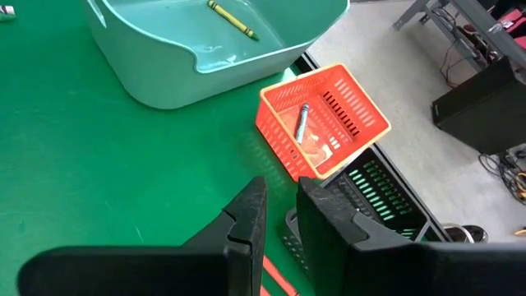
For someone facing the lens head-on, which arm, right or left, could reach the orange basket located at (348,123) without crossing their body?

left

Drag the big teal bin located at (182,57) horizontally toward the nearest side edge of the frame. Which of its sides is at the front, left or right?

left

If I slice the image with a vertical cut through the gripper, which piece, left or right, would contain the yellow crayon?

left

